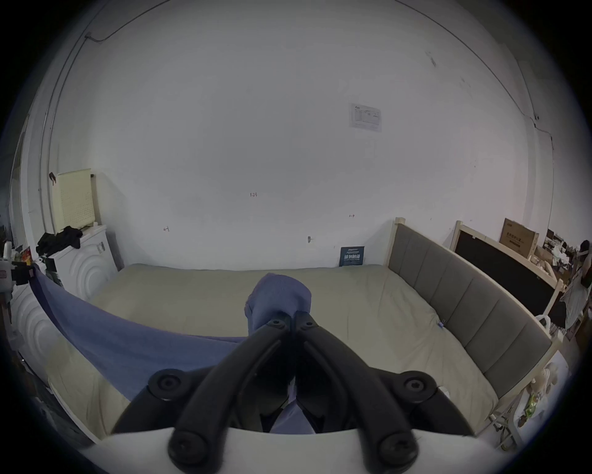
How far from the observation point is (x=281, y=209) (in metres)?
1.027

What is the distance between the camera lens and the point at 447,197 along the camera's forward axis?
108.6cm

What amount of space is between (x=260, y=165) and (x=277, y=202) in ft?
0.789

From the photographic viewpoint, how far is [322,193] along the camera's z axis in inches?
40.00

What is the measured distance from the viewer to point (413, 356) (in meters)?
0.459

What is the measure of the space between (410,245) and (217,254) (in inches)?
47.53

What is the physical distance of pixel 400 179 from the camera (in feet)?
3.331

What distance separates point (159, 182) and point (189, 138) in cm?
35.3

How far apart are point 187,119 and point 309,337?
1.227m

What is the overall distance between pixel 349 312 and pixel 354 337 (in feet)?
0.483

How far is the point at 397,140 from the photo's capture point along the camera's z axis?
3.020 feet

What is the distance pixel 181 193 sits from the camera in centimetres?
92.9

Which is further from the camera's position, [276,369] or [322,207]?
[322,207]

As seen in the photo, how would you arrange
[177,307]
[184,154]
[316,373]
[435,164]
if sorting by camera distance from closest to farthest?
[316,373] < [177,307] < [184,154] < [435,164]

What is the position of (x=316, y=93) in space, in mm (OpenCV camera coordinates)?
(117, -841, 794)

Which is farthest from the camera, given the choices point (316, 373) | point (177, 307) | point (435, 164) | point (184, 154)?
point (435, 164)

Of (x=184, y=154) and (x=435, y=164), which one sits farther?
(x=435, y=164)

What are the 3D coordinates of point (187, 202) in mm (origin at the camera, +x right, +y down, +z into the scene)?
(-678, -217, 951)

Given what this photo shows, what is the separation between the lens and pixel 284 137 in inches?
34.81

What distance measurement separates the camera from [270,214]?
103.1 centimetres

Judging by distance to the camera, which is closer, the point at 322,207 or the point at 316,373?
the point at 316,373

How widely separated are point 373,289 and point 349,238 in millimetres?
385

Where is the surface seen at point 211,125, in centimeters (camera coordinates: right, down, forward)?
(-48.9, -65.0, 81.1)
